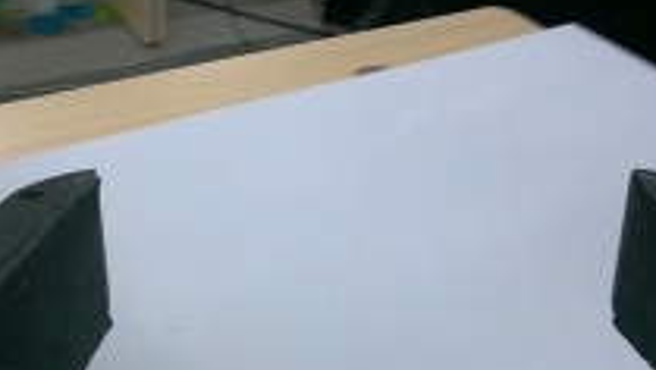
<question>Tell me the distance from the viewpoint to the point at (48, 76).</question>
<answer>Roughly 1636 millimeters.</answer>
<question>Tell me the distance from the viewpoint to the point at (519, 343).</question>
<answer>Roughly 365 millimeters.</answer>
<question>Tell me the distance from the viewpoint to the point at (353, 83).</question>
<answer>Roughly 555 millimeters.</answer>
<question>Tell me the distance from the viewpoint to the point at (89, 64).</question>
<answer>Roughly 1707 millimeters.</answer>
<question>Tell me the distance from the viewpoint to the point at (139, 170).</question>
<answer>Roughly 434 millimeters.</answer>
